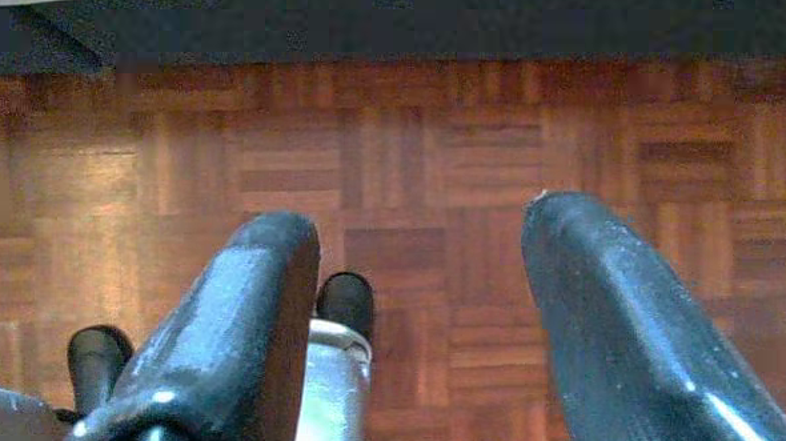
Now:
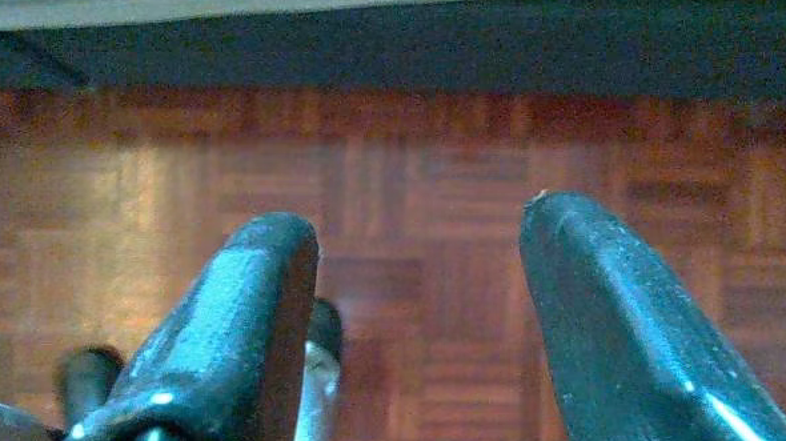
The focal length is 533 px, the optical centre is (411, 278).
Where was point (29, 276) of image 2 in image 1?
[49, 264]
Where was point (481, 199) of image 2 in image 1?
[498, 165]
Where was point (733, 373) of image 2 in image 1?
on the gripper
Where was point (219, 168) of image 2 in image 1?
[237, 147]
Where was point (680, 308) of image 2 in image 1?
on the gripper
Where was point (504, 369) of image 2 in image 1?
[528, 331]
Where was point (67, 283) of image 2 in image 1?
[88, 269]
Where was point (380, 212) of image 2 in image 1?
[399, 183]
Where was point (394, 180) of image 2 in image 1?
[412, 151]
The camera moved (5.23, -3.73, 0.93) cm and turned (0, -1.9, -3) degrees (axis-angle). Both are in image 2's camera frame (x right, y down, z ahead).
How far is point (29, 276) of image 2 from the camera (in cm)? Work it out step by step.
In image 1: (49, 264)
Lens distortion: small
With the camera's turn undone = (49, 264) rotated by (0, 1.9, 3) degrees = (75, 246)
Parallax in x = 75 − 29 = 46 px
Pixels from centre = 75 − 411 = -336 px
Depth = (focal length × move right − pixels from centre × move ahead) ÷ parallax = (533 × 5.23 − (-336) × 0.93) ÷ 46 = (2787.59 − (-312.48)) ÷ 46 = 3100.07 ÷ 46 = 67.4 cm
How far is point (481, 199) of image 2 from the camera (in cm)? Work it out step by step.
In image 1: (498, 165)
Lens distortion: small
With the camera's turn undone = (498, 165) rotated by (0, 1.9, 3) degrees = (522, 170)
Parallax in x = 522 − 481 = 41 px
Pixels from centre = 522 − 411 = 111 px
Depth = (focal length × move right − pixels from centre × move ahead) ÷ parallax = (533 × 5.23 − 111 × 0.93) ÷ 41 = (2787.59 − 103.23) ÷ 41 = 2684.36 ÷ 41 = 65.5 cm
